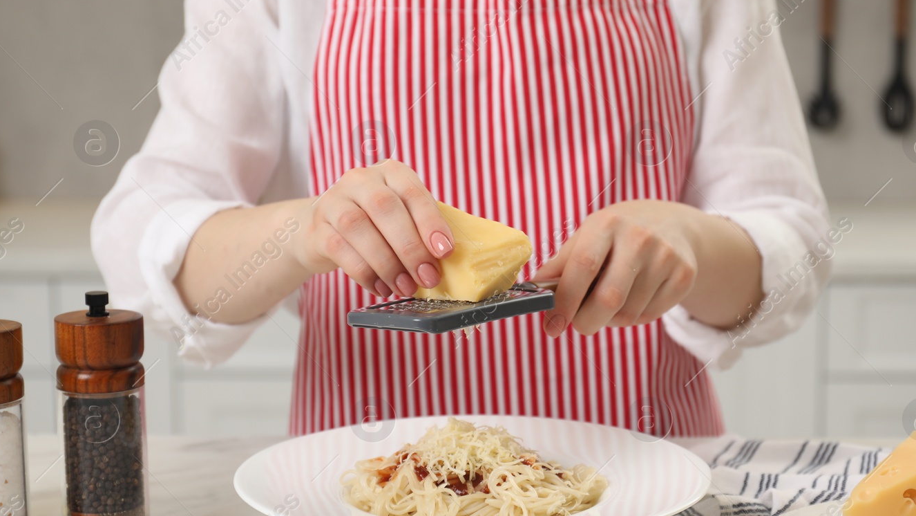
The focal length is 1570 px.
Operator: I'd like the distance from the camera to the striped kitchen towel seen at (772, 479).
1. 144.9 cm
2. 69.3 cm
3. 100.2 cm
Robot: 3. 100.2 cm
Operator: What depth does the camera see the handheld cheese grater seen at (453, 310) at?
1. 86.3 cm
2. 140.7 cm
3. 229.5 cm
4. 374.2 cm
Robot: 1. 86.3 cm
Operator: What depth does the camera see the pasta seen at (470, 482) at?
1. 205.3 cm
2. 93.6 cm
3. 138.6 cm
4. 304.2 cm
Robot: 2. 93.6 cm
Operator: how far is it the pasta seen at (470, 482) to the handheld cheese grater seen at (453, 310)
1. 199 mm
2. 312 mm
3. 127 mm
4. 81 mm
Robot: 3. 127 mm
